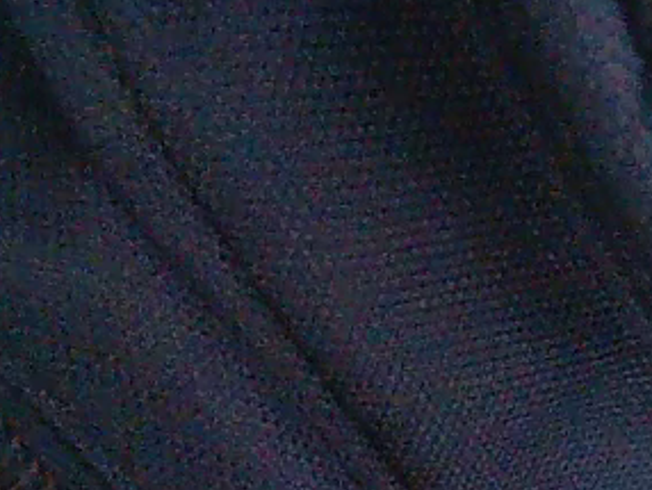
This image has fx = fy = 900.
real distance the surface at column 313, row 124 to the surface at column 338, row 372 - 0.020 m
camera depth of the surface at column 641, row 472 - 0.085 m
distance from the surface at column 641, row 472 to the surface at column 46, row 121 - 0.062 m
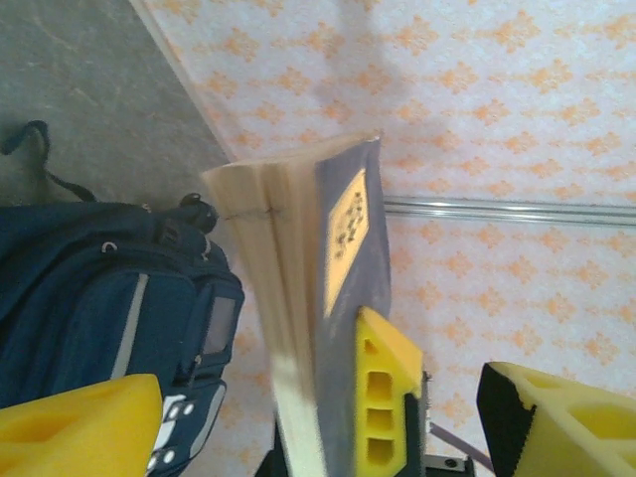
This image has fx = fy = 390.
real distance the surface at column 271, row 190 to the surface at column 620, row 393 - 0.839 m
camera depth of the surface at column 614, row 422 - 0.070 m
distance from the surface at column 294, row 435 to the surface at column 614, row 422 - 0.075 m
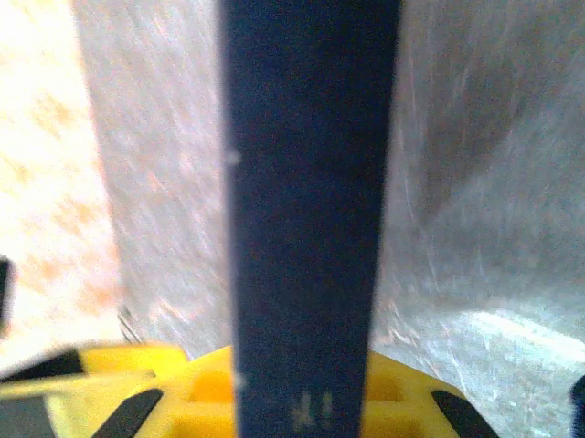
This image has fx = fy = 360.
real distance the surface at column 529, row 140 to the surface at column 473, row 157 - 0.018 m
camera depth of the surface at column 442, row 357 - 0.161 m
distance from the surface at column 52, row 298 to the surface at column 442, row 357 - 0.548 m
